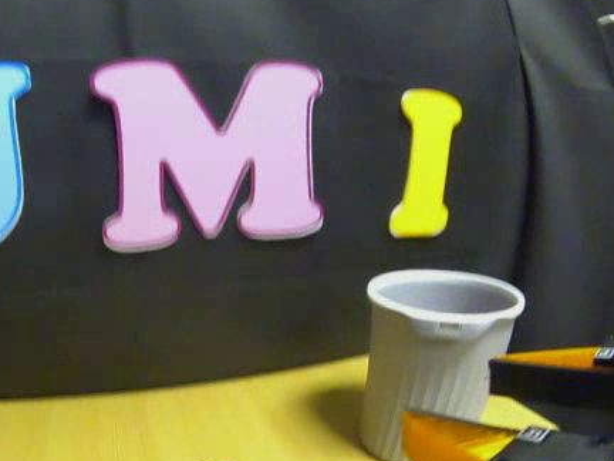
From the camera's point of view, is point (390, 51) more than 1 meter away? Answer: no
From the camera's point of view, is point (290, 78) more than 0.5 meters away? Answer: yes
From the camera's point of view, is point (275, 182) more than 0.5 meters away? Answer: yes
From the camera's point of view, is point (138, 174) more than 0.3 meters away? Answer: yes
From the camera's point of view, is point (61, 202) more than 0.4 meters away? Answer: yes
From the camera's point of view, is point (0, 236) more than 0.28 meters away? Answer: yes
Along the viewing direction, how far away is point (206, 298)? (Unit: m) Leave out the unit. Answer: 0.703
